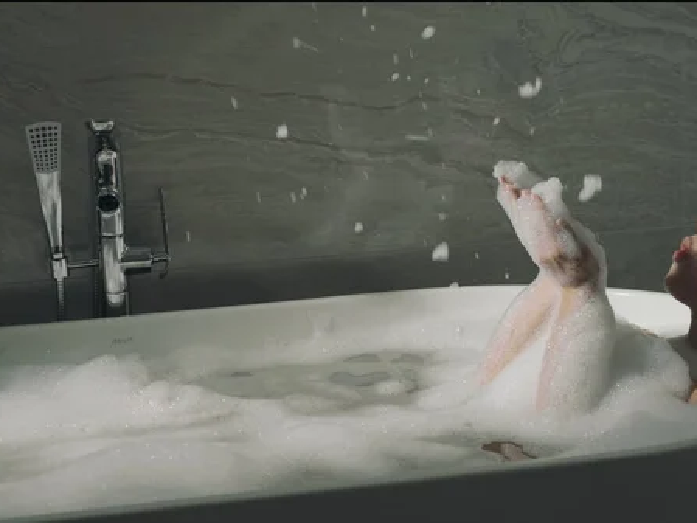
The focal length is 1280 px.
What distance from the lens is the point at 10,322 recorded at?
88.3 inches

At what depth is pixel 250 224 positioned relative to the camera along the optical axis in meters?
2.33

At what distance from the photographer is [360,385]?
196 cm

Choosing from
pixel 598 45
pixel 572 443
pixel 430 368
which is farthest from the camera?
pixel 598 45

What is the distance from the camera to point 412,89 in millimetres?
2375

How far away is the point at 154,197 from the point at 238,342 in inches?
12.8

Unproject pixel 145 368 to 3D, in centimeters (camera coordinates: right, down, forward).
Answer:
(-32, 17, 200)

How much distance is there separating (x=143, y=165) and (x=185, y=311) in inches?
11.7

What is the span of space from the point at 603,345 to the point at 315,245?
85 cm

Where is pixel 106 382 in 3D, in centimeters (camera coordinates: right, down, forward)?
(-37, 18, 194)

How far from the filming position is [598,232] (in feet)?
8.43

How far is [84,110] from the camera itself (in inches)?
86.5

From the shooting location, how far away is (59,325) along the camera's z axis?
2.05 metres

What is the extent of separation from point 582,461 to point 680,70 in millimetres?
1483

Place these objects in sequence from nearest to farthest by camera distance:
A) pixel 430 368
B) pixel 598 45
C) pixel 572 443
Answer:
pixel 572 443 → pixel 430 368 → pixel 598 45

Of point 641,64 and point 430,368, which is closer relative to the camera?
point 430,368

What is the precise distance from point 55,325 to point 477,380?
69 centimetres

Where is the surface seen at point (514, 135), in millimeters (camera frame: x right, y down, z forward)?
(319, -241, 2459)

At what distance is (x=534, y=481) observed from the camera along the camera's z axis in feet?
4.13

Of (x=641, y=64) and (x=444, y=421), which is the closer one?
(x=444, y=421)

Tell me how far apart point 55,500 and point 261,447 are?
0.30m

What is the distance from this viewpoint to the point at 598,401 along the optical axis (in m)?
1.63

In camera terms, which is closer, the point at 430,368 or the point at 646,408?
the point at 646,408
